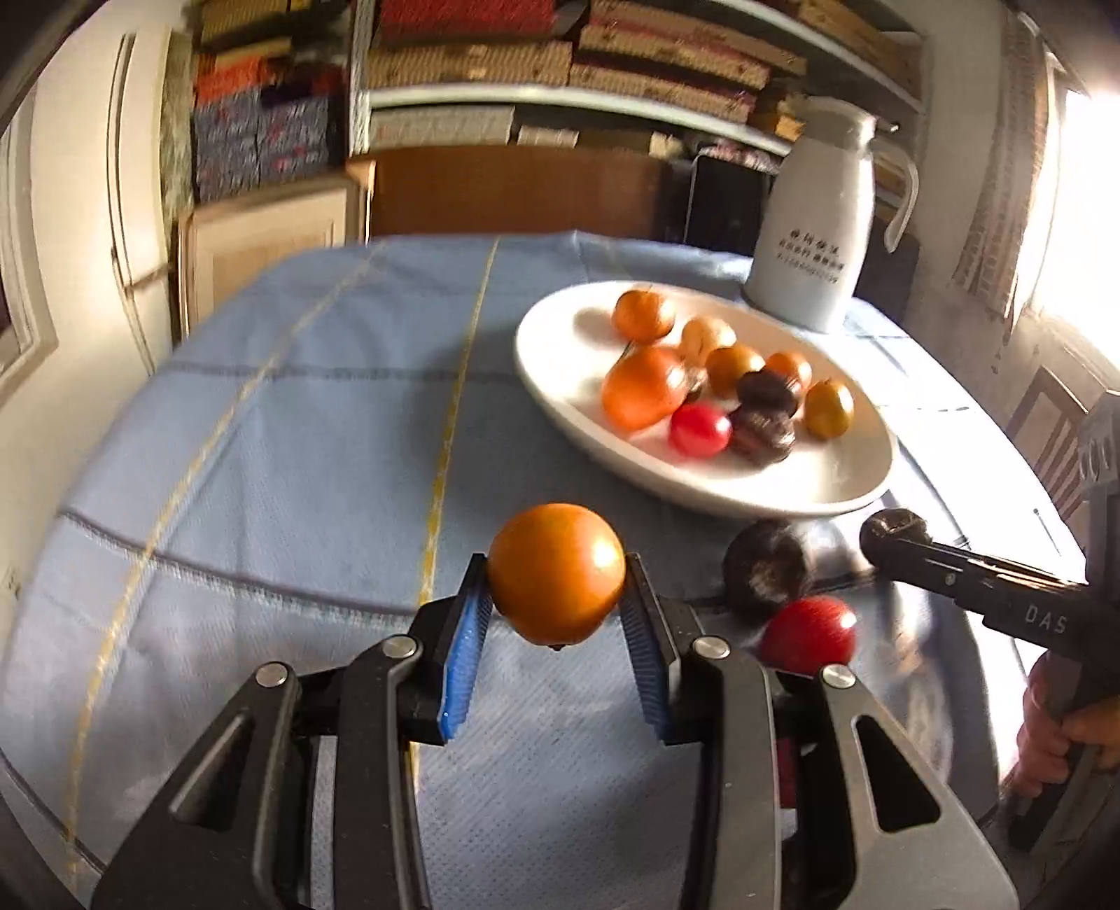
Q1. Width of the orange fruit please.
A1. 36 mm.

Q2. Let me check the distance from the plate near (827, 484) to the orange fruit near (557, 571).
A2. 194 mm.

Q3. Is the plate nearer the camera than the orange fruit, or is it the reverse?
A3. The orange fruit.

